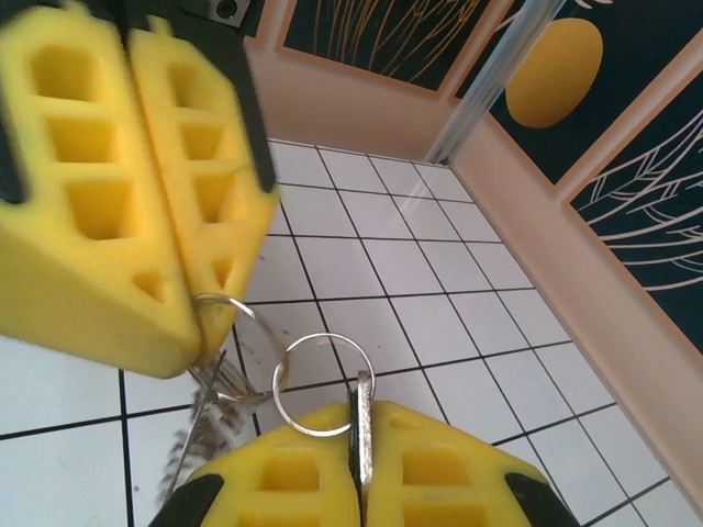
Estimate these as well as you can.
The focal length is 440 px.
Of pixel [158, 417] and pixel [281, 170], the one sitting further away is pixel [281, 170].
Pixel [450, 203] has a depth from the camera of 30 inches.
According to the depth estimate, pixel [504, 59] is 31 inches from the camera.
